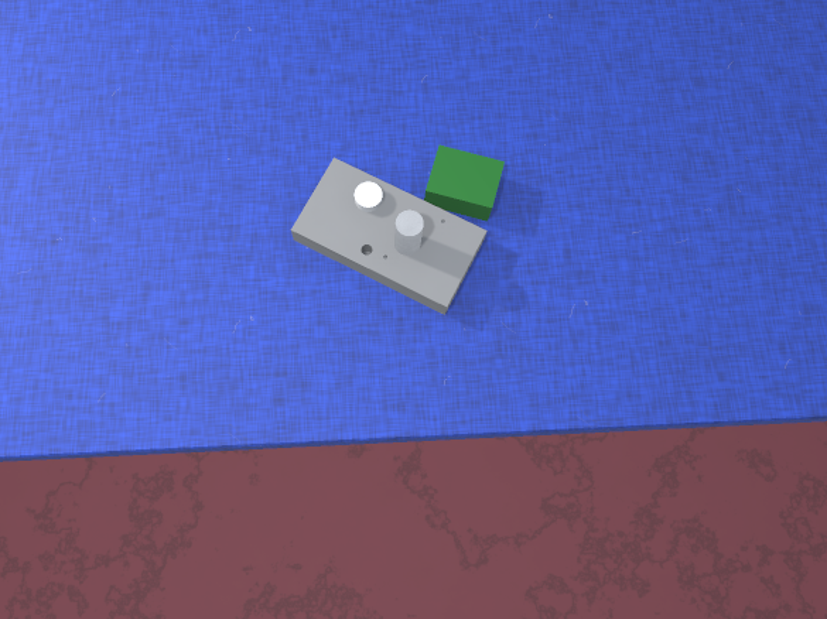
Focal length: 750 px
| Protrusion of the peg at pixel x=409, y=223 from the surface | 49 millimeters |
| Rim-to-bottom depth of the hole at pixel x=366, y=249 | 18 millimeters |
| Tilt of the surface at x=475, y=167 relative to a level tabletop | 0° |
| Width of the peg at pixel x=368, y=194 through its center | 28 millimeters |
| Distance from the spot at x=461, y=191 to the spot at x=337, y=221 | 128 millimeters |
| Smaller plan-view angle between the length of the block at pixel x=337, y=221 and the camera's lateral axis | 27° |
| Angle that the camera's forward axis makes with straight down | 17° |
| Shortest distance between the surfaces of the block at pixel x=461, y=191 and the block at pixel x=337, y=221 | 7 millimeters |
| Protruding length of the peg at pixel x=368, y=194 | 10 millimeters |
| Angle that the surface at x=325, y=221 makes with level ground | 0° |
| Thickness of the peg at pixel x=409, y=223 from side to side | 26 millimeters |
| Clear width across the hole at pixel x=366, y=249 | 11 millimeters |
